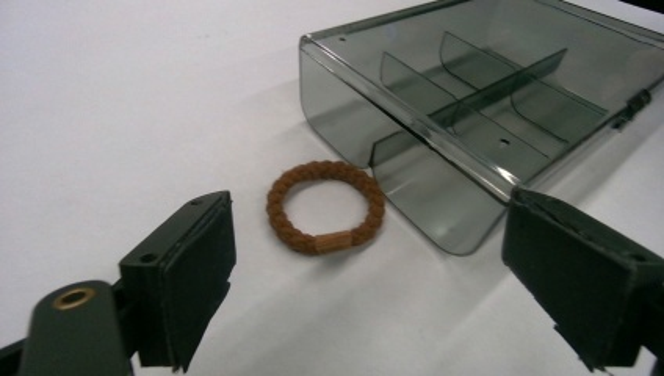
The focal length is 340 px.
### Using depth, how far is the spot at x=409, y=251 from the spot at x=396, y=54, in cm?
13.5 centimetres

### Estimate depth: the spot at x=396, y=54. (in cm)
21.9 centimetres

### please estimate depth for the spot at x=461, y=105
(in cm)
18.3 centimetres

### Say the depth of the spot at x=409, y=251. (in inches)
5.8 inches

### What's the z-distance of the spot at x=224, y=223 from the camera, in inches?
3.5 inches

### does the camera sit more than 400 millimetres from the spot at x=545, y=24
no

